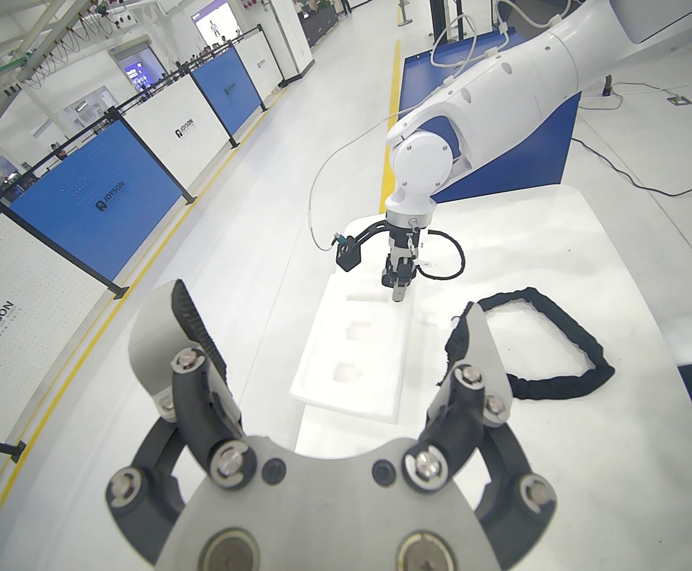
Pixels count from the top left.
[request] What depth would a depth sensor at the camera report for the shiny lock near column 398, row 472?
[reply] not in view
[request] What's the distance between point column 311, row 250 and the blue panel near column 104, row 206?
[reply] 7.2 ft
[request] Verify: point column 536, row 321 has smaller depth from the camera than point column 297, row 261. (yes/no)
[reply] yes
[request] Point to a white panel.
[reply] column 184, row 130
